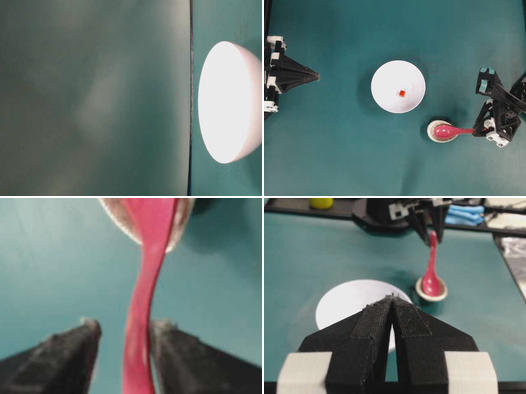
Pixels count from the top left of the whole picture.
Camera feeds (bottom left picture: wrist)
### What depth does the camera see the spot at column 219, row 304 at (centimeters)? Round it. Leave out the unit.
23

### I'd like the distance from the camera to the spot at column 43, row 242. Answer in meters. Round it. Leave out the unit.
0.28

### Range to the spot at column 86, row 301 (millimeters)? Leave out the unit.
273

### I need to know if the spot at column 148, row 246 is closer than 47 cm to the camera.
Yes.

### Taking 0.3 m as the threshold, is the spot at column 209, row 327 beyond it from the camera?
No.

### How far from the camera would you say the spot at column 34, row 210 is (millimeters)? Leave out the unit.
285

